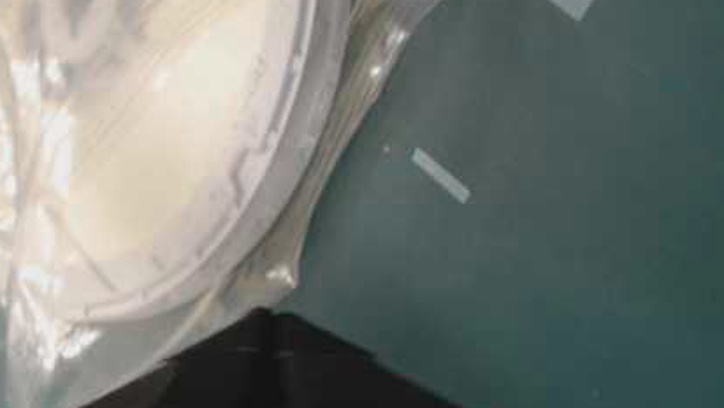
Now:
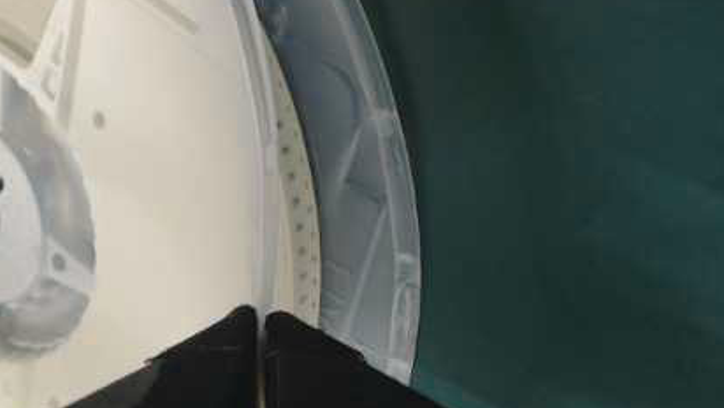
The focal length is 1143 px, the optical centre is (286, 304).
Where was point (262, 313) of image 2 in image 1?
moved
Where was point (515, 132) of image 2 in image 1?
out of view
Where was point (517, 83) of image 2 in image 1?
out of view
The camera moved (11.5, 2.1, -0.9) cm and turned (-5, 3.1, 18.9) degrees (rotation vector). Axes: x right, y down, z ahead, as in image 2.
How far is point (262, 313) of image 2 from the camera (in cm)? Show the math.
Match in image 1: it moved, so can't triangulate
Depth by eye ≈ 16.6 cm
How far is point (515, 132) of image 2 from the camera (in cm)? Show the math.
Match in image 1: out of view, so can't triangulate
Depth by eye ≈ 15.3 cm
